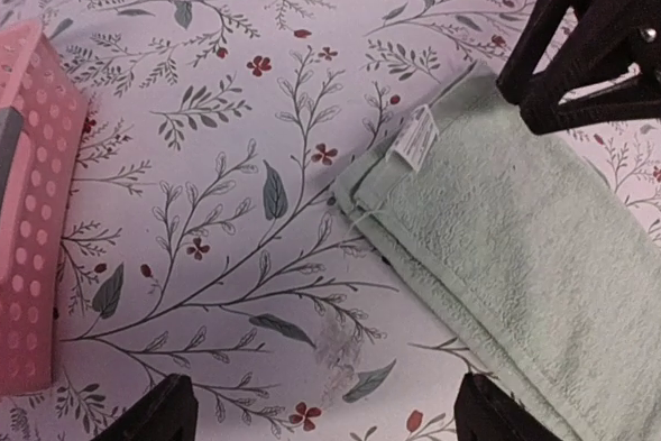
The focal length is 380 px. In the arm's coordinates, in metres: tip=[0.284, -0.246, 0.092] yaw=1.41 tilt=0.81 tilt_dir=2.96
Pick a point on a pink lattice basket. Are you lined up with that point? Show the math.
Pink lattice basket: at (28, 109)
Going straight down, the gripper lands at: (323, 373)
Gap right in the image ~ -0.160 m
Gap up in the image ~ 0.120 m
Image right, in the arm's axes = (cos(yaw), sin(yaw)) = (cos(1.41), sin(1.41)) = (0.160, 0.987)
Image up, in the arm's axes = (-sin(yaw), cos(yaw)) = (-0.987, 0.160)
Move = gap right * image right + gap up * image up = -0.160 * (0.160, 0.987) + 0.120 * (-0.987, 0.160) = (-0.144, -0.139) m
Goal = tip + move = (0.284, -0.246) + (-0.144, -0.139) = (0.140, -0.385) m
Length of the move = sqrt((-0.144)**2 + (-0.139)**2) = 0.200 m
Lined up (within 0.02 m)? 0.200 >= 0.02, so no
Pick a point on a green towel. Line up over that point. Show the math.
Green towel: at (506, 232)
Going straight down, the gripper lands at: (323, 373)
Gap right in the image ~ 0.099 m
Gap up in the image ~ 0.069 m
Image right, in the arm's axes = (cos(yaw), sin(yaw)) = (cos(1.41), sin(1.41)) = (0.160, 0.987)
Image up, in the arm's axes = (-sin(yaw), cos(yaw)) = (-0.987, 0.160)
Move = gap right * image right + gap up * image up = 0.099 * (0.160, 0.987) + 0.069 * (-0.987, 0.160) = (-0.052, 0.109) m
Goal = tip + move = (0.284, -0.246) + (-0.052, 0.109) = (0.232, -0.137) m
Length of the move = sqrt((-0.052)**2 + 0.109**2) = 0.121 m
Lined up to begin with (within 0.02 m)? 0.121 >= 0.02, so no
